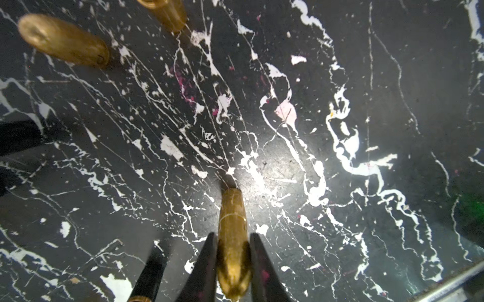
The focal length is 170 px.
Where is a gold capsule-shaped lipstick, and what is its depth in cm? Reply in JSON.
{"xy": [54, 36], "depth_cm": 8.1}
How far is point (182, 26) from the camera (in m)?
0.107
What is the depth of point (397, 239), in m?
0.168
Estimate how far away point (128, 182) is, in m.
0.133
